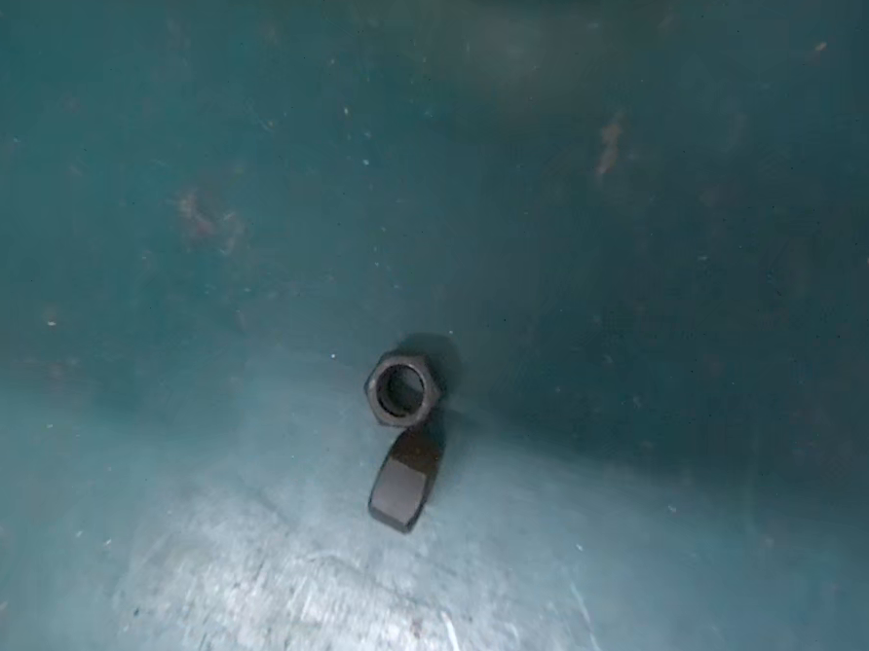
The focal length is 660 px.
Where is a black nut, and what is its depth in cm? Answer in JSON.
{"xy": [405, 388], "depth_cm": 17.5}
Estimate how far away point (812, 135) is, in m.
0.164
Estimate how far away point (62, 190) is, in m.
0.193
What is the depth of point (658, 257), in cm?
16.9
